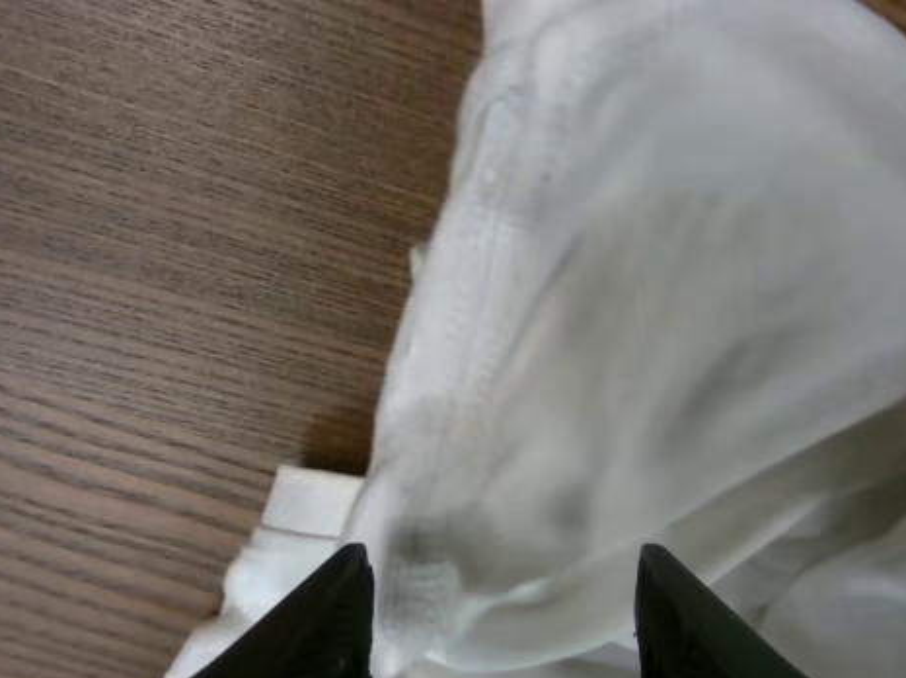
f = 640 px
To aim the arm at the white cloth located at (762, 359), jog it 5.7 cm to the right and 0.9 cm up.
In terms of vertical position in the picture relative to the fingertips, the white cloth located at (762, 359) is further up.
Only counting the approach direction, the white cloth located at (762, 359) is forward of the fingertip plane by 5.5 cm.
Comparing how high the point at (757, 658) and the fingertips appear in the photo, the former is lower.
